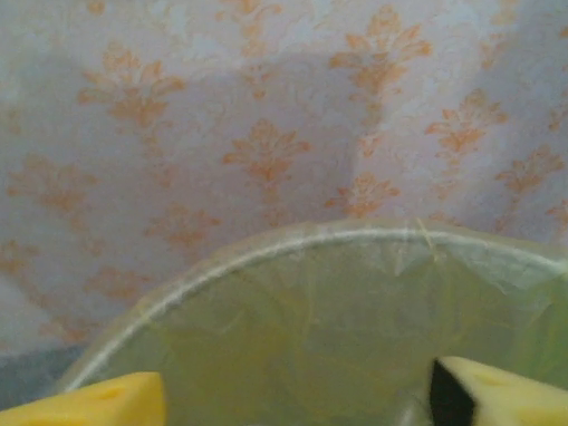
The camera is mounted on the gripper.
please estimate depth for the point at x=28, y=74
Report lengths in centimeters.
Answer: 23.0
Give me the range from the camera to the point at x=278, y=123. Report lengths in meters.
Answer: 0.280
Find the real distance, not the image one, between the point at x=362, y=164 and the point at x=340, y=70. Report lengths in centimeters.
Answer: 8.2
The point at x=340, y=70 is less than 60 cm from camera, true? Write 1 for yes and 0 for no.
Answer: 1
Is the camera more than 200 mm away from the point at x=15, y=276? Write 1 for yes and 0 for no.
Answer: 1
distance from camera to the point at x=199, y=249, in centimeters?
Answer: 36.6
